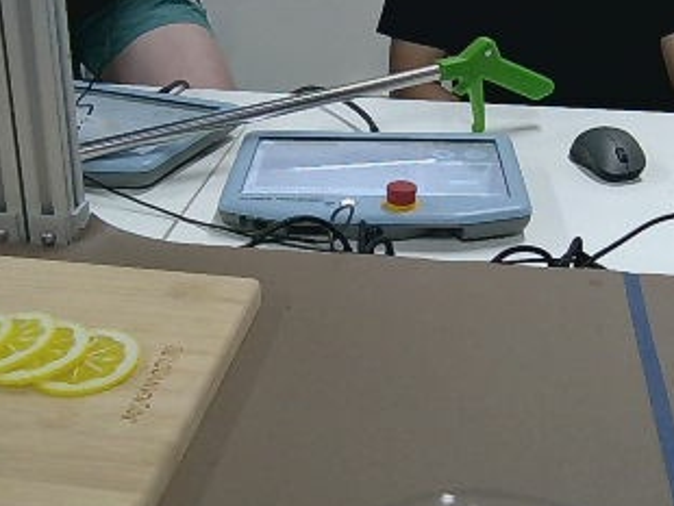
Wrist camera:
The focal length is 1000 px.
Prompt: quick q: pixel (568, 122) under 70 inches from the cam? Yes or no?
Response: yes

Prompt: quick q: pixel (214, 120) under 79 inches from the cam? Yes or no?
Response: yes

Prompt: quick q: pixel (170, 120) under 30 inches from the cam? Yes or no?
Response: no

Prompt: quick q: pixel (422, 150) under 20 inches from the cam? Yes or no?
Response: no

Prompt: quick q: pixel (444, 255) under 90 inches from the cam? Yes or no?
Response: yes

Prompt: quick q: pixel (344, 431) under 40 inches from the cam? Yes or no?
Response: yes

